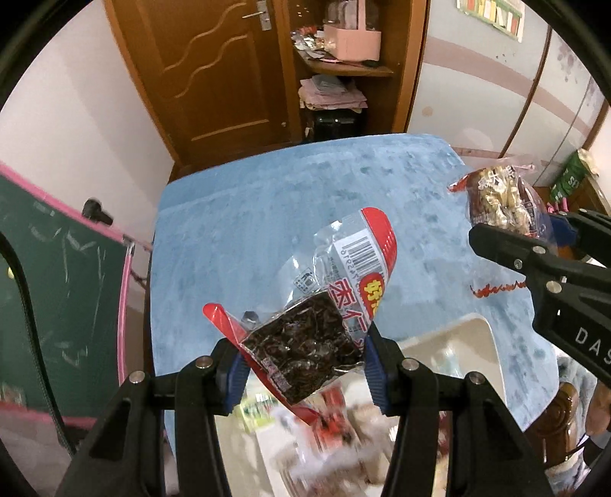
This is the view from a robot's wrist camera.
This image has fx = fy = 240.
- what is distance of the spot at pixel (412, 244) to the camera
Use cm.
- 33.7cm
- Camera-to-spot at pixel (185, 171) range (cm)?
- 145.7cm
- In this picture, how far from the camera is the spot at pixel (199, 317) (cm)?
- 30.8cm
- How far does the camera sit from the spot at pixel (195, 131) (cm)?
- 127.3cm
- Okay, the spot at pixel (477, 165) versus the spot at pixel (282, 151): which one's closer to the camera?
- The spot at pixel (282, 151)
